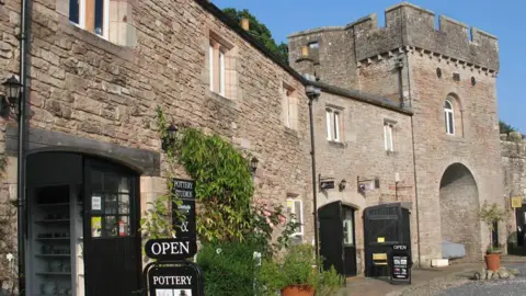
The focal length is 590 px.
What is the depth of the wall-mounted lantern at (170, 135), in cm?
806.2
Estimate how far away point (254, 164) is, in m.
10.73
